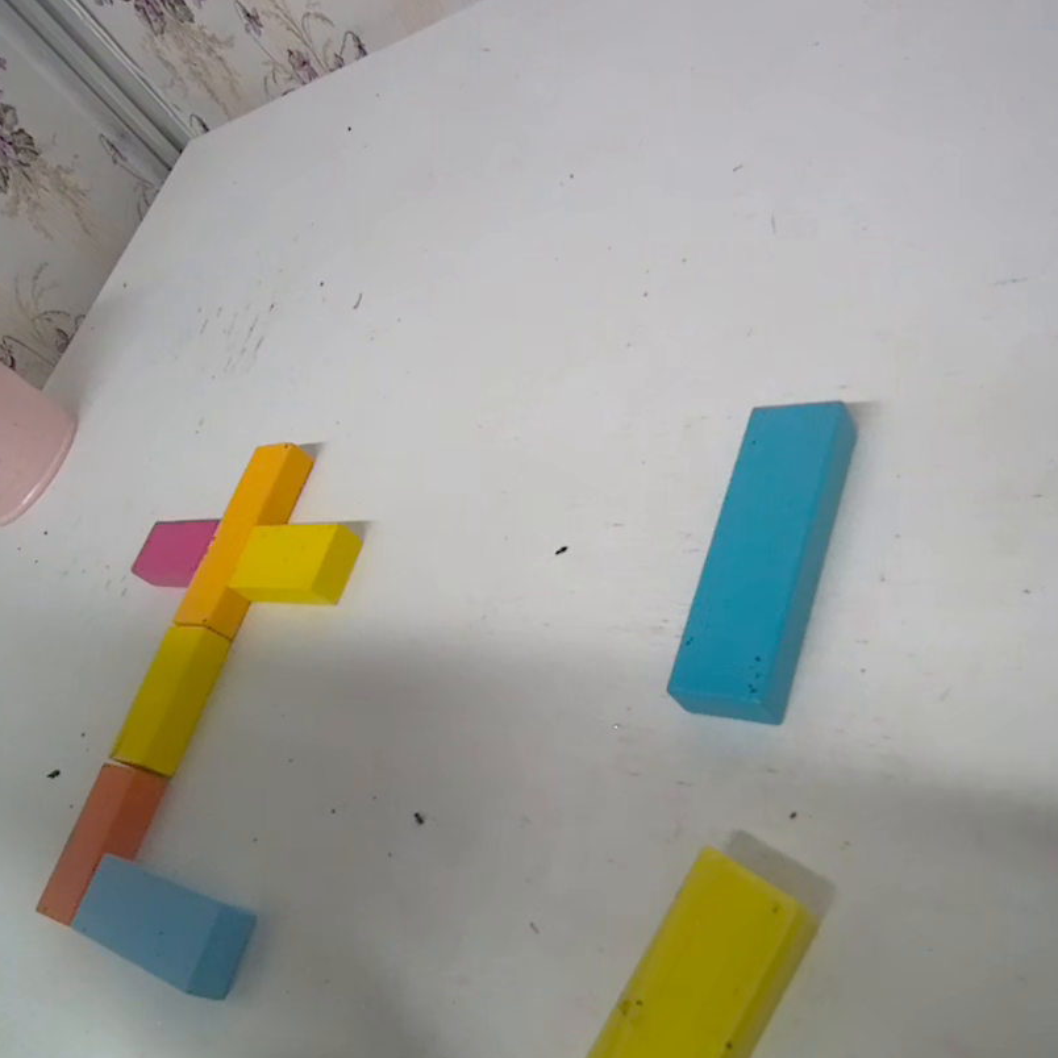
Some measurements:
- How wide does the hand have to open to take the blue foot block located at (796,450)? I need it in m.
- Something like 0.03 m.
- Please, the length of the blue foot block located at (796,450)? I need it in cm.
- I'd put the blue foot block located at (796,450) at 9 cm.
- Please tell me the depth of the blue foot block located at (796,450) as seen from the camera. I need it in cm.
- About 26 cm.
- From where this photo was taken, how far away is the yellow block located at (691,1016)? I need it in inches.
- Roughly 8 in from the viewpoint.
